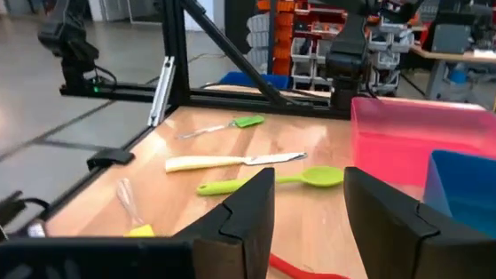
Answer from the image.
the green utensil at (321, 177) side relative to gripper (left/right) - Right
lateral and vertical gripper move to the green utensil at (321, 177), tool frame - Right by 4.6 cm, then down by 14.7 cm
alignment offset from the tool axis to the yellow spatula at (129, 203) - Left by 19.0 cm, then down by 14.6 cm
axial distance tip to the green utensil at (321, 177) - 25.5 cm
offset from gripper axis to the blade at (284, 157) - Left by 0.5 cm, then down by 14.6 cm
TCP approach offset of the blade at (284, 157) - 31.5 cm
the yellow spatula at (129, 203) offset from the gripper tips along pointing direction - 19.1 cm
